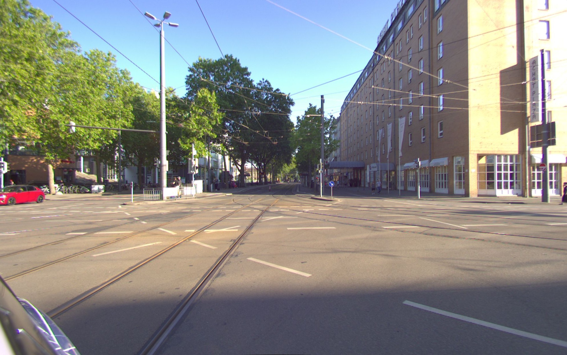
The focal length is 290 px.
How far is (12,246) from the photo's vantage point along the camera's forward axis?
7197 mm

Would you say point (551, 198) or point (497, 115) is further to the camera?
point (497, 115)

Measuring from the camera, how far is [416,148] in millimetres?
37238

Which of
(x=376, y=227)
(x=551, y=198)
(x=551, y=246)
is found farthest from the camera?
(x=551, y=198)

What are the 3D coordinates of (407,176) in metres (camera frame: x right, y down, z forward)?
(17.79, 0.03, 40.92)

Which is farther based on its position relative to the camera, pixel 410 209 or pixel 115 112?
pixel 115 112

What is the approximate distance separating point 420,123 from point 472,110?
9.49 metres

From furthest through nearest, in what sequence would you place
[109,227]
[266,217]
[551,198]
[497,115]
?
[497,115]
[551,198]
[266,217]
[109,227]

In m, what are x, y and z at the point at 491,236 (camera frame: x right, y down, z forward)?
(5.66, 1.55, 7.84)

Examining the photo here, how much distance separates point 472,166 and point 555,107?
9724 millimetres

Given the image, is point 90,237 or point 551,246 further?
point 90,237

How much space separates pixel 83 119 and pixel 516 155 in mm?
43056

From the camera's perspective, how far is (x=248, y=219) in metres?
11.9

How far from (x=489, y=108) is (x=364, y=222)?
2356 centimetres

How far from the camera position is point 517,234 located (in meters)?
8.13

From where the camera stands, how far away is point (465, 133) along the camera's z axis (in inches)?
1068

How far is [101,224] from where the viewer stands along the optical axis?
10992 mm

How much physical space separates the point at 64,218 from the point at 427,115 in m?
35.3

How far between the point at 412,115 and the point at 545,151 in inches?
571

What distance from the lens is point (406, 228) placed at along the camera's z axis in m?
9.38

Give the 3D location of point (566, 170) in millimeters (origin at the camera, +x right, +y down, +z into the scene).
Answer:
(26526, -550, 27169)

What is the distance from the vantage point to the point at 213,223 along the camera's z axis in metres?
11.0

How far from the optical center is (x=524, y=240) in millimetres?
7337
